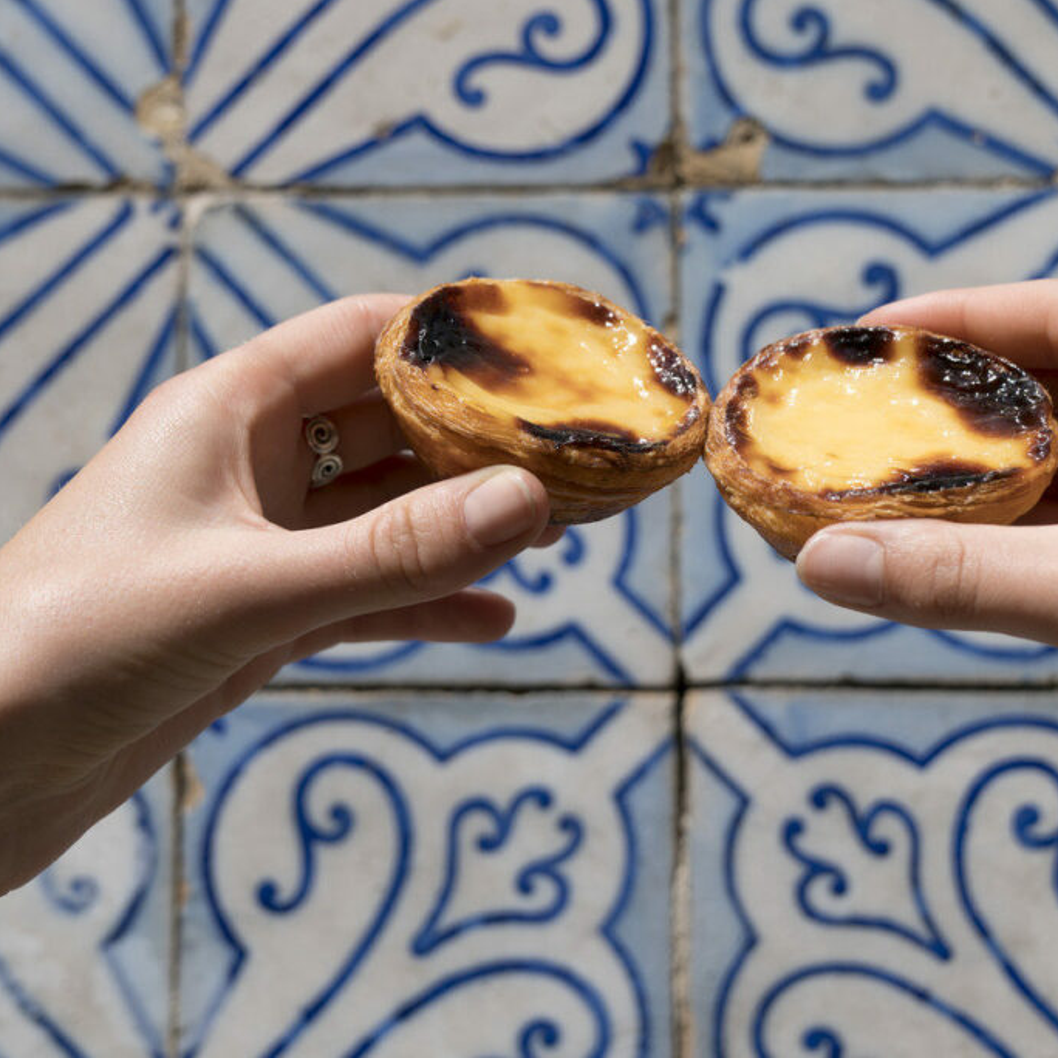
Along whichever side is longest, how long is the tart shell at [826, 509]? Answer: 2.8 in
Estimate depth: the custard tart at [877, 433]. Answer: 14.8 in
